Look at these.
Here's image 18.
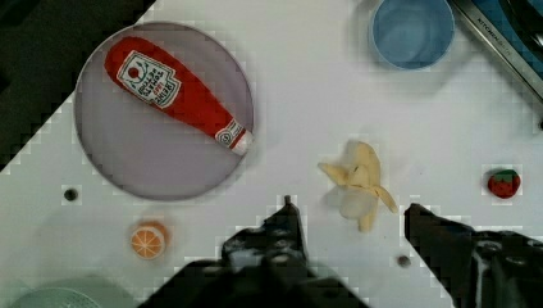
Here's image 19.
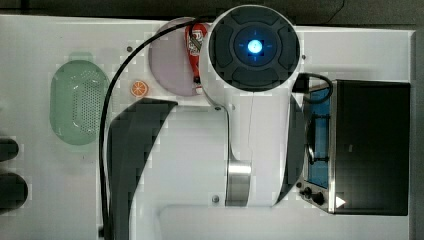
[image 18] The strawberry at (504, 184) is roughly 4.5 cm across.
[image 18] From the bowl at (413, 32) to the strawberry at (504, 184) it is 25.7 cm.
